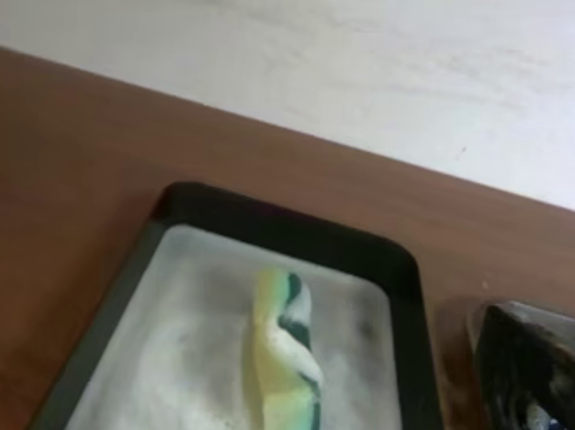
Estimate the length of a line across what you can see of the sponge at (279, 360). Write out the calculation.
Real size ≈ 3.1 cm
Edges: (251, 364), (313, 356)
Size in the image = √((313 − 251)² + (364 − 356)²) = 63 px
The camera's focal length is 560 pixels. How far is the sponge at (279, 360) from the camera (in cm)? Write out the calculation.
Distance = focal length × real size ÷ size in the image = 560 × 3.1 ÷ 63 = 27.6 cm
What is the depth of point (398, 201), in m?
0.540
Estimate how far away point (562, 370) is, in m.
0.074
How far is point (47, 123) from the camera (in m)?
0.544
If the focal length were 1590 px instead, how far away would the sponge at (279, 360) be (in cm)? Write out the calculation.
Distance = focal length × real size ÷ size in the image = 1590 × 3.1 ÷ 63 = 78.2 cm
